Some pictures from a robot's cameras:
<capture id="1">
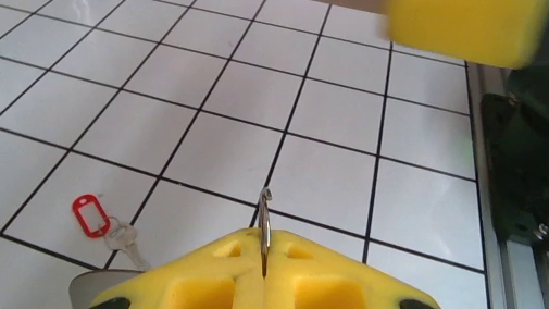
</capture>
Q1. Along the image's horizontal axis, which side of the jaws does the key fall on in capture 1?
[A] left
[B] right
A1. A

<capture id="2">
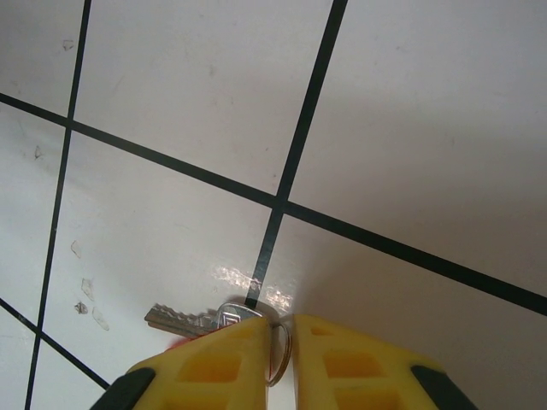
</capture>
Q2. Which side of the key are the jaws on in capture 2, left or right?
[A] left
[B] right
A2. B

